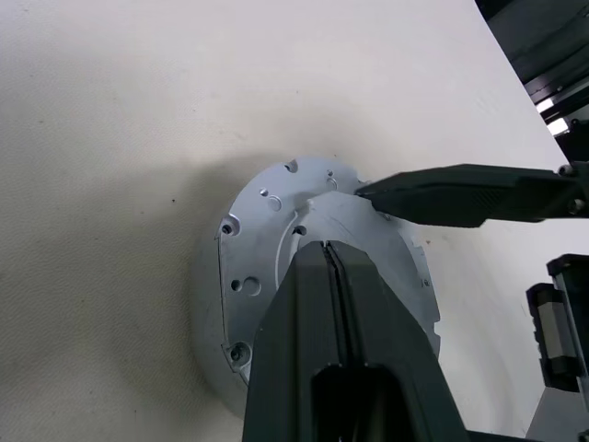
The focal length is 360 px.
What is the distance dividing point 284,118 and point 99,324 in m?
0.12

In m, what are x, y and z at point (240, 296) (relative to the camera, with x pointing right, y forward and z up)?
(-0.015, 0.098, -0.020)

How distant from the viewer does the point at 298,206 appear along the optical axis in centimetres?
12.1

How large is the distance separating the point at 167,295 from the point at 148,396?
1.19 inches

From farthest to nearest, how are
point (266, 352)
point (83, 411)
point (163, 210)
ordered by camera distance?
point (163, 210) → point (83, 411) → point (266, 352)

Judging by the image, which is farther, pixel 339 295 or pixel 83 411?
pixel 83 411

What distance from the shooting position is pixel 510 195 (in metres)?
0.13

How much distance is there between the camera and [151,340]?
111mm

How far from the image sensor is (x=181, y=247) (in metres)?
0.13

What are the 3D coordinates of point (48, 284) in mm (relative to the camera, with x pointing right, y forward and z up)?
(-69, 101, -17)

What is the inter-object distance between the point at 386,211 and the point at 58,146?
0.378 feet

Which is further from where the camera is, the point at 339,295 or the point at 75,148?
the point at 75,148

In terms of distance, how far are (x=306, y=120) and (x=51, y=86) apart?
4.37 inches

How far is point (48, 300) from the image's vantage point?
100mm

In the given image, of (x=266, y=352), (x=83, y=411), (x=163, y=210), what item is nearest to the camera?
(x=266, y=352)

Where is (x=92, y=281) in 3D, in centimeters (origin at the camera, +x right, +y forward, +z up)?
(-6.0, 10.8, -1.8)

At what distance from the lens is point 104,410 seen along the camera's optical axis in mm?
99

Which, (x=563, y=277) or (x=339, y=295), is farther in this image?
(x=563, y=277)

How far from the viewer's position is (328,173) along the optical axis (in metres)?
0.14

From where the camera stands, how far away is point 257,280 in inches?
4.04

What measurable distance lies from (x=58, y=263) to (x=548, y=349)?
16.4cm

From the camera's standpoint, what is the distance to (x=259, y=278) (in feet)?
0.34

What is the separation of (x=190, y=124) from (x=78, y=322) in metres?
0.08
